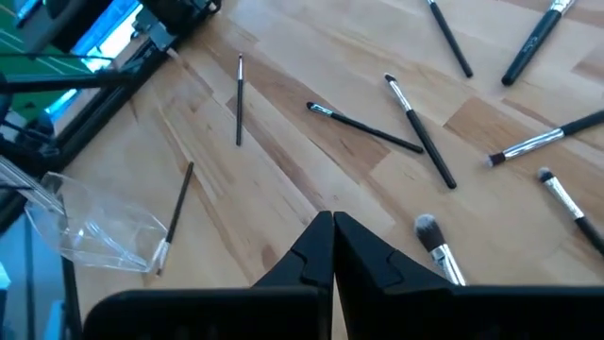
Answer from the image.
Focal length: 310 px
I need to know whether the thin makeup brush near (576, 127) is less than 40 cm from the hand's fingertips. (Y/N)
Answer:
Y
What horizontal-and-vertical displacement aligns the gripper with the dark handle near (550, 19)?
Answer:
Slide 19.1 cm right and 8.5 cm up.
